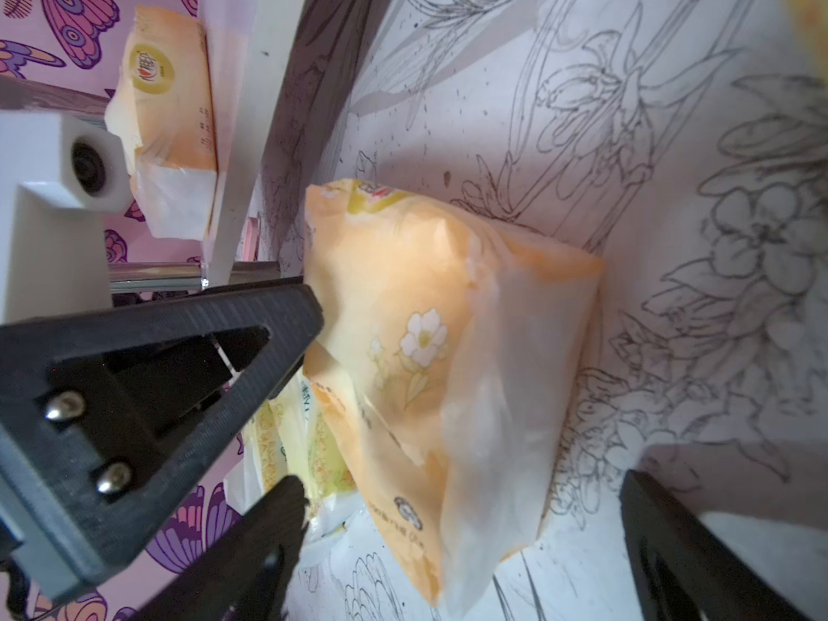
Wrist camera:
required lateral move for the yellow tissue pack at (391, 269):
Left
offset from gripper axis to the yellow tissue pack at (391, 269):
2.1 centimetres to the left; 4.6 centimetres up
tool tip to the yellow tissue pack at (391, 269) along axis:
3.1 centimetres
